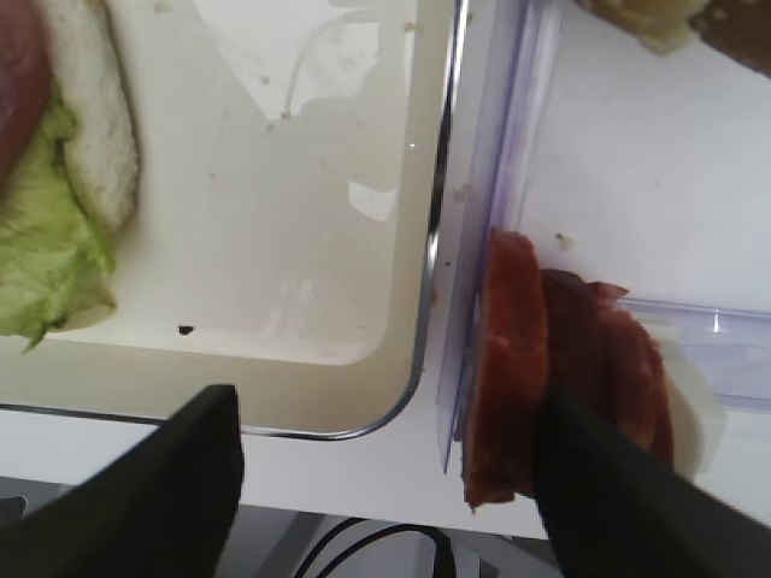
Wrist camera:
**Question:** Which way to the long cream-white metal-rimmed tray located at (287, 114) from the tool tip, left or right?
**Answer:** left

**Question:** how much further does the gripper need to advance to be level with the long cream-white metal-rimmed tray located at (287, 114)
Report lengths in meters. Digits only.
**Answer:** 0.068

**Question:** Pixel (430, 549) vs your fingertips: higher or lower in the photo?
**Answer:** lower

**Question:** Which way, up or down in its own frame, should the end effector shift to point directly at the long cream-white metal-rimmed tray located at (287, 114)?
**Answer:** up

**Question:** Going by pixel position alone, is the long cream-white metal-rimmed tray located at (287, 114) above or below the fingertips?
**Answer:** above

